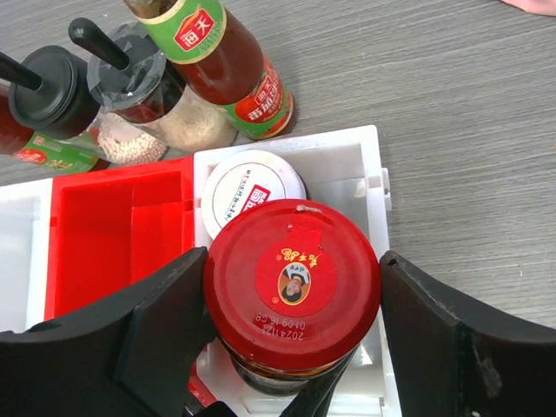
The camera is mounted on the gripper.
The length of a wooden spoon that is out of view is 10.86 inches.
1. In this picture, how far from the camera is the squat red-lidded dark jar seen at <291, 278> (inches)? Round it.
around 5 inches
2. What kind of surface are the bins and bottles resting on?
A grey wood-grain surface
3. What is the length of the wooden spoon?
The wooden spoon is 10.86 inches long.
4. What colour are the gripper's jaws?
The gripper's jaws are black.
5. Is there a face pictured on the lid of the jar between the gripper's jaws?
Yes, there is.
